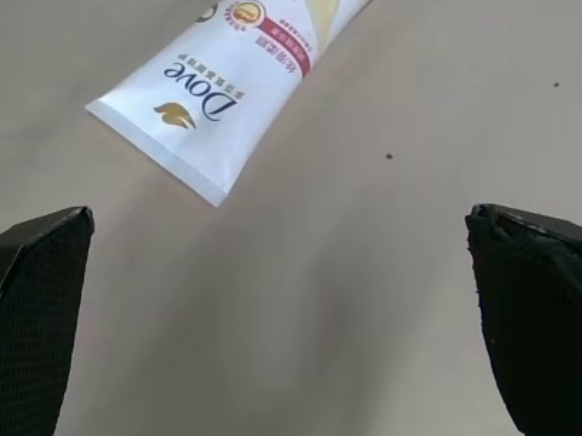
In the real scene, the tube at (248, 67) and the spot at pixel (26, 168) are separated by 0.08m, point to point.
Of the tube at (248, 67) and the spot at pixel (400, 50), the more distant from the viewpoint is the spot at pixel (400, 50).
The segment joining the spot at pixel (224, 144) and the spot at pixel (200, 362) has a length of 0.07m.
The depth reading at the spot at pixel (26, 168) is 0.17m.
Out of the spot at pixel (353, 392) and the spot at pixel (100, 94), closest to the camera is the spot at pixel (353, 392).
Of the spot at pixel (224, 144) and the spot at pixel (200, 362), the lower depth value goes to the spot at pixel (200, 362).
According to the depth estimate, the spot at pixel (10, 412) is 0.07m from the camera.
